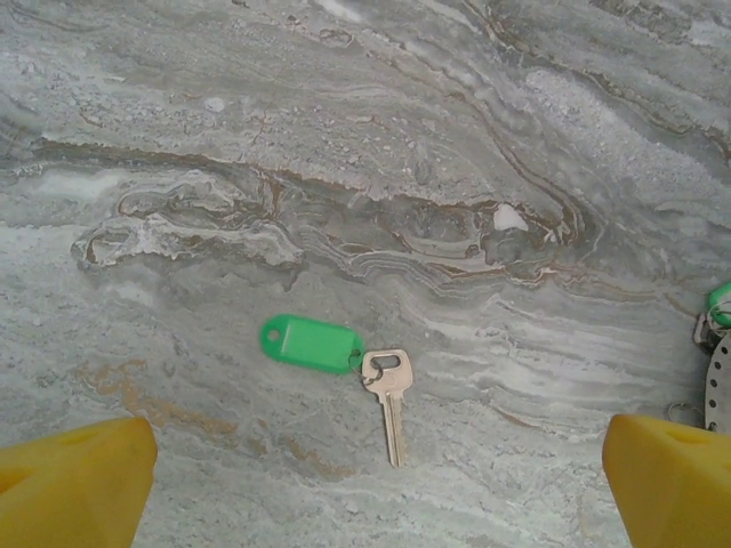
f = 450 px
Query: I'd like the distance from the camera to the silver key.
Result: 8.3in
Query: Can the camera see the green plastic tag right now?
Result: yes
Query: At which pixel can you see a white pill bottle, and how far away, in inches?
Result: not in frame
